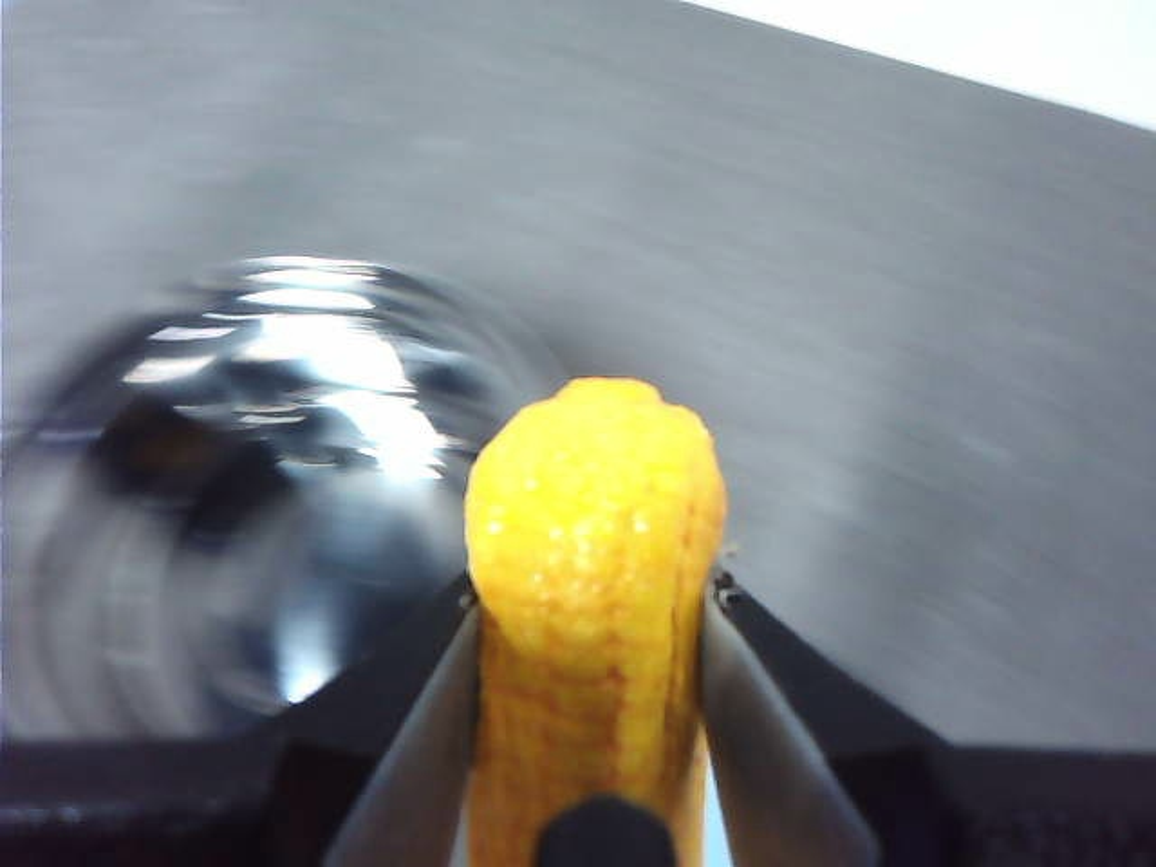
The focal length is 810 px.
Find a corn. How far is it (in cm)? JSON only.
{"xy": [596, 501], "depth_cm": 10.4}
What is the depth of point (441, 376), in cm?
35.9
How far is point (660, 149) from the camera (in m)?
0.56
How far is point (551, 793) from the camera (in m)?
0.11
